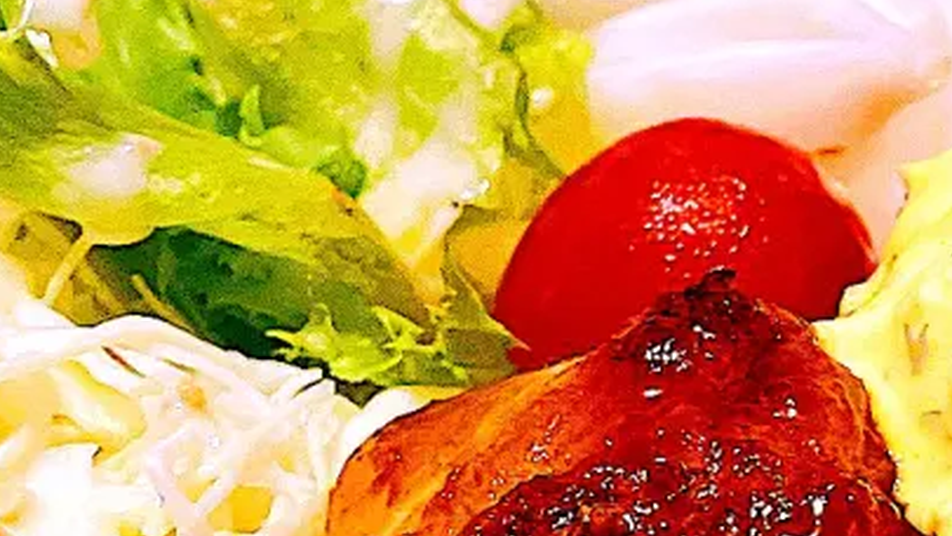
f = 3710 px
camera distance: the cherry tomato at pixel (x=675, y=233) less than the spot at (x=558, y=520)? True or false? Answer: false
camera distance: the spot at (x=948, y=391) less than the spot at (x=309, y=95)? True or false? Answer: true
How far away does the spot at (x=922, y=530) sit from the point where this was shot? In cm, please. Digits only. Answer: 30.2
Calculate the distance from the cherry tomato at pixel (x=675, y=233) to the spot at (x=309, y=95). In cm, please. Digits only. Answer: 4.4
